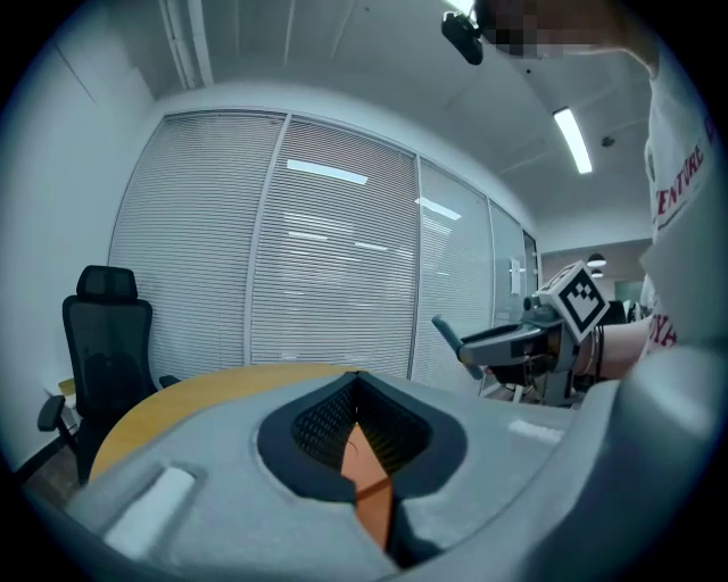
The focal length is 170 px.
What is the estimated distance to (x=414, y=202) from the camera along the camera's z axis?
48.75 inches

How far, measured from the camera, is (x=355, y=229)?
105.6 centimetres

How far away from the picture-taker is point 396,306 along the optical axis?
1160 mm

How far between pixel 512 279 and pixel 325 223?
2.33 metres

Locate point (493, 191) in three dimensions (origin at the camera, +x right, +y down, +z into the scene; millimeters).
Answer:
(1703, -1287, 1761)

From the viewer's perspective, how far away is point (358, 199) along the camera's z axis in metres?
1.07

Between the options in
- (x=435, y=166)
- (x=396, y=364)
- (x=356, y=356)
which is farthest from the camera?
(x=435, y=166)

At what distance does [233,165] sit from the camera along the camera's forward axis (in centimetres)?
76.2

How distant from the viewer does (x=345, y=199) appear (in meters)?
1.03

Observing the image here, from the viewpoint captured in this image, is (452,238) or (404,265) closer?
(404,265)

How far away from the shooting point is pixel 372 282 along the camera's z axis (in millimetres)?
1096

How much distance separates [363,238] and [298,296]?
538mm

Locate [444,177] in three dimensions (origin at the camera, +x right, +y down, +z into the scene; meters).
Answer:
(0.772, -1.069, 1.389)

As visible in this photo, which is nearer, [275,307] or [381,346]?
[275,307]

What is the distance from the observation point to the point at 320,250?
0.97 meters

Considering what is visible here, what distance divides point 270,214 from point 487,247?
2017 mm

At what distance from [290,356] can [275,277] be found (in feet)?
1.49
